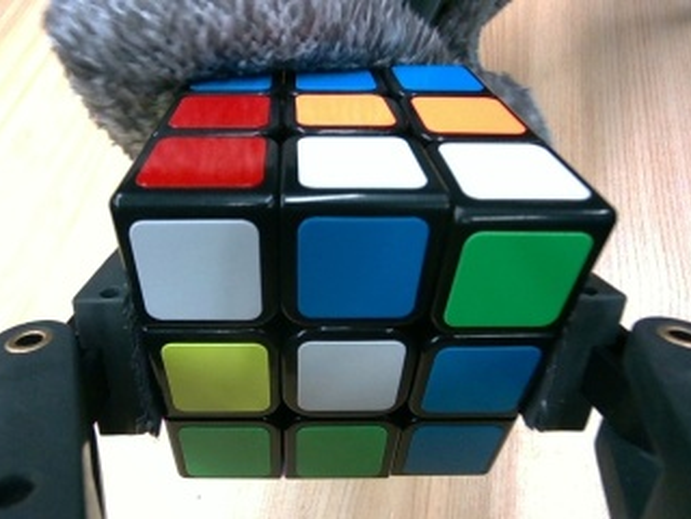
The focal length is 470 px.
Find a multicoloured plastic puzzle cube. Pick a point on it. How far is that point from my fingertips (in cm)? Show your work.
Where the fingertips would meet: pixel (338, 286), depth ≈ 11.2 cm
Multicoloured plastic puzzle cube: pixel (357, 282), depth ≈ 6.7 cm
Forward = object depth − fingertip depth = 6.7 − 11.2 = -4.5 cm
Right of the fingertips ≈ -0.2 cm
Down from the fingertips ≈ -0.3 cm
Total distance = √(forward² + right² + down²) = √((-4.5)² + (-0.2)² + (-0.3)²) = 4.5 cm
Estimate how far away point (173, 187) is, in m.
0.063
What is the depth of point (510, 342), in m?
0.074
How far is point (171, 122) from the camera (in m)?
0.077
